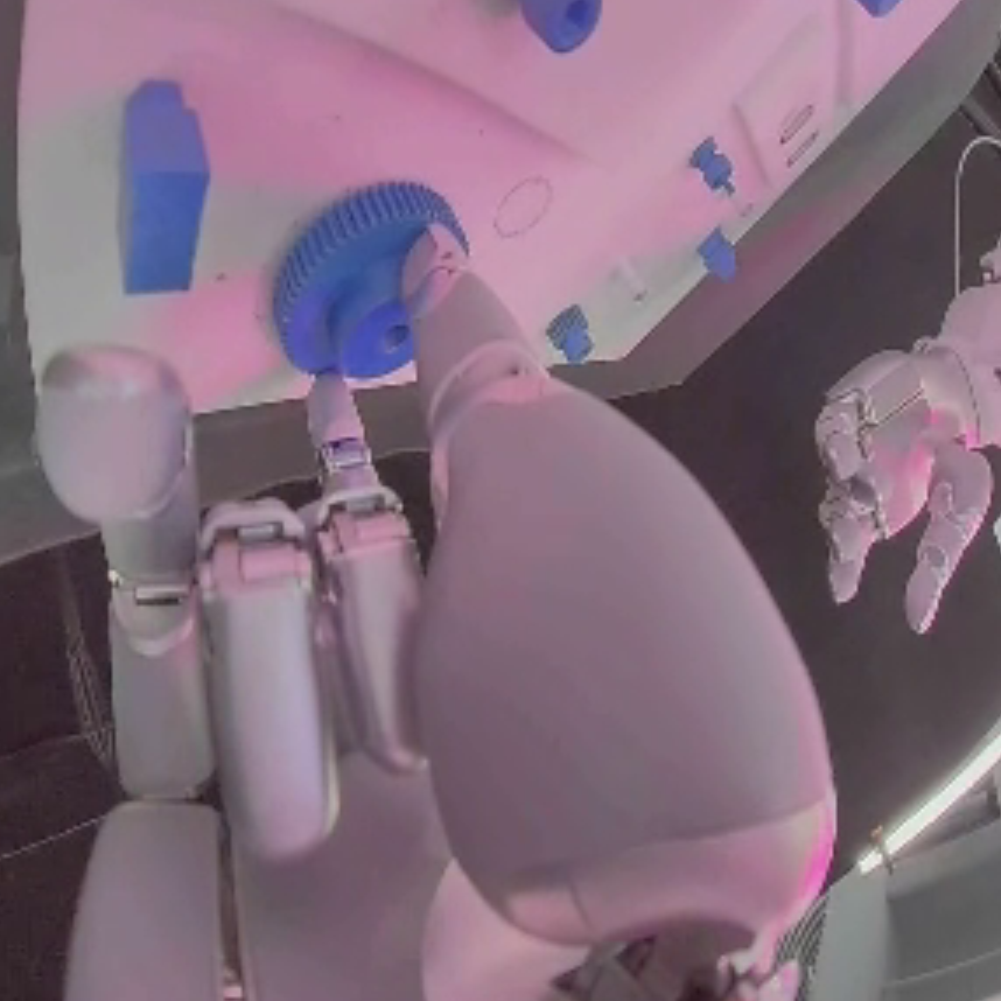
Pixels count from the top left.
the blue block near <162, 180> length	3.1cm
